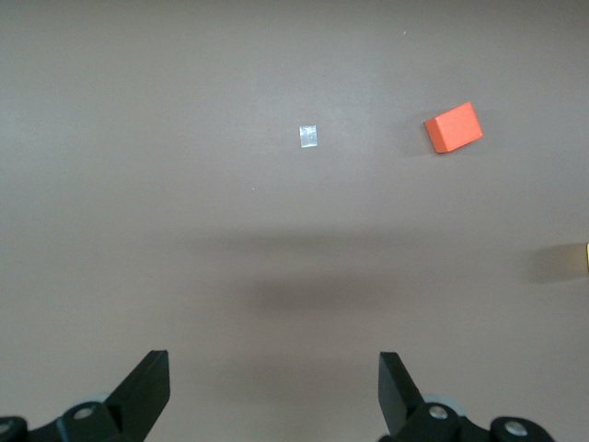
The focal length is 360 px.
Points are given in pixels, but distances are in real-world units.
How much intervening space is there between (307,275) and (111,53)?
17.34 inches

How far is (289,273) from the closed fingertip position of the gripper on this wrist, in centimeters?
39.2

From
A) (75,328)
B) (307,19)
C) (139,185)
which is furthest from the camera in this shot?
(75,328)

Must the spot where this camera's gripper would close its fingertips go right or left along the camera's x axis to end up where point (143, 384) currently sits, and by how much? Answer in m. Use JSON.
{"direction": "left", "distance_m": 0.044}

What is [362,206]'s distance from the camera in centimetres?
53.5

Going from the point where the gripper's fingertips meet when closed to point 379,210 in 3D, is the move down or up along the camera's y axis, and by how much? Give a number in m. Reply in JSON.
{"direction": "up", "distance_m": 0.084}

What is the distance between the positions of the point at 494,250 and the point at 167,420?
0.602 m

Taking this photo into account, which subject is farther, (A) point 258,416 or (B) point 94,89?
(A) point 258,416

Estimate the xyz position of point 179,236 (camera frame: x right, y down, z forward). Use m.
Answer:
(-0.183, 0.017, 0.556)

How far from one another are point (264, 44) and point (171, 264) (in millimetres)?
360

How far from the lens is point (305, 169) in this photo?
0.531 meters

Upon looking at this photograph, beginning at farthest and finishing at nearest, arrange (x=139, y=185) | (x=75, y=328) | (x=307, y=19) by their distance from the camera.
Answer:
(x=75, y=328) > (x=139, y=185) > (x=307, y=19)

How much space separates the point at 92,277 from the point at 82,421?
1.798ft

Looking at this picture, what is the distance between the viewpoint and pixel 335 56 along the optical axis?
0.505m

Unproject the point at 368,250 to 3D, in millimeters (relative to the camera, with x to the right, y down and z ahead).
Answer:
(108, 38, 544)

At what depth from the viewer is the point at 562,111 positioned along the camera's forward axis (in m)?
0.500

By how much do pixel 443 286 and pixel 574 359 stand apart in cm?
23.9

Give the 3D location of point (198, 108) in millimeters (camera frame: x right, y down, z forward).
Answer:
(-146, -173, 525)

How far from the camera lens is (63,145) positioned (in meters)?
0.545

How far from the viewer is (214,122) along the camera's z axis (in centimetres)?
52.7

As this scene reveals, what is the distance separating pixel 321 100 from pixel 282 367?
42.2 centimetres

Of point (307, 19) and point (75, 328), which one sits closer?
point (307, 19)

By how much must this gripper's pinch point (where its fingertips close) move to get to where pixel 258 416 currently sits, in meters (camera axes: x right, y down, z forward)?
(-0.056, 0.260, 0.432)

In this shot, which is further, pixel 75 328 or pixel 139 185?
pixel 75 328

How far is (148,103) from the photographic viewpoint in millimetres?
528

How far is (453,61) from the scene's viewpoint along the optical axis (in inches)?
19.60

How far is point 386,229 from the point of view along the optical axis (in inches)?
21.19
